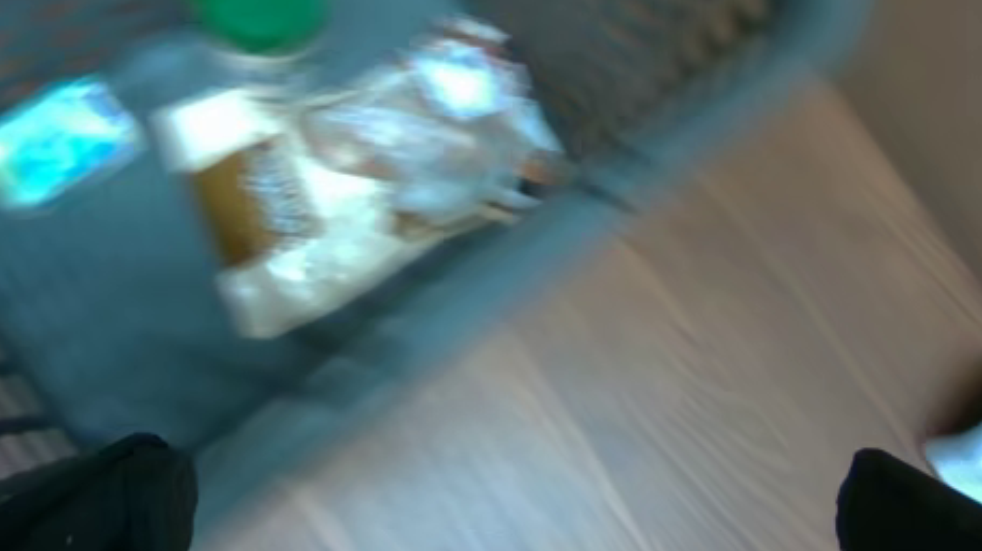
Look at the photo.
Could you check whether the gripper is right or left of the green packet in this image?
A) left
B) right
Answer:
B) right
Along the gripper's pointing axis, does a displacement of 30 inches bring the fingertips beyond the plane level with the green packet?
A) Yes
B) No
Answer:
A) Yes
